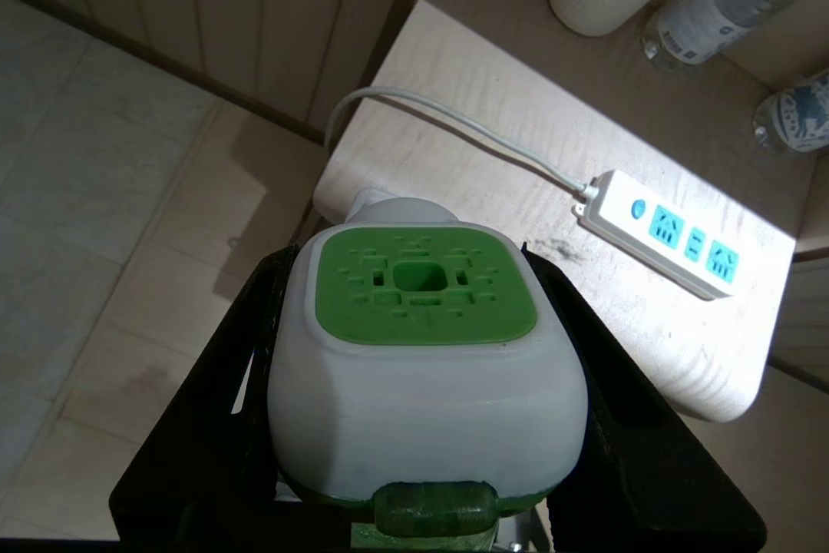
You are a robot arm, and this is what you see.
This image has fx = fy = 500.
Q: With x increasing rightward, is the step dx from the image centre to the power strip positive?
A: Yes.
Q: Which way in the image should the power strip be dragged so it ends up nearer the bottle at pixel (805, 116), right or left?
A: Right.
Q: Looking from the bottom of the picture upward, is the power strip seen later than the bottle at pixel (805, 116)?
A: No.
